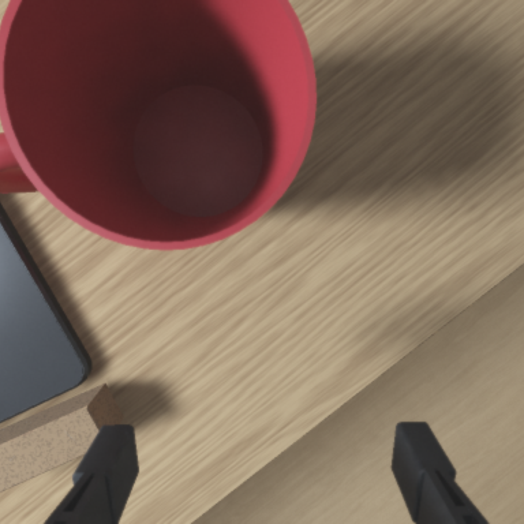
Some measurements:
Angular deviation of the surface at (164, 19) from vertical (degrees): 3
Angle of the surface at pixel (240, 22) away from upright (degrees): 3
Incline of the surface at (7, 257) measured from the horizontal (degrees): 0
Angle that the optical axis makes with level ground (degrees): 81
